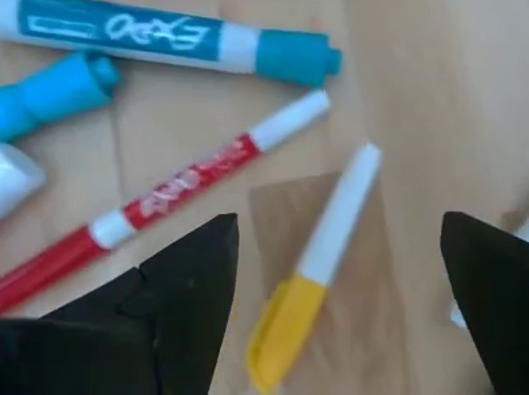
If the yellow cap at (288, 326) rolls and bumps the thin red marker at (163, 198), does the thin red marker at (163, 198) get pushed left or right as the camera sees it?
Left
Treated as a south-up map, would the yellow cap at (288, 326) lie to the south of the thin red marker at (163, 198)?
No
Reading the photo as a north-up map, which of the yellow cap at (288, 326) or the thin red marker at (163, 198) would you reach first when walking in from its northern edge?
The thin red marker
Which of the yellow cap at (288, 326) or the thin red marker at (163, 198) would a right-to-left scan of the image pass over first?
The yellow cap
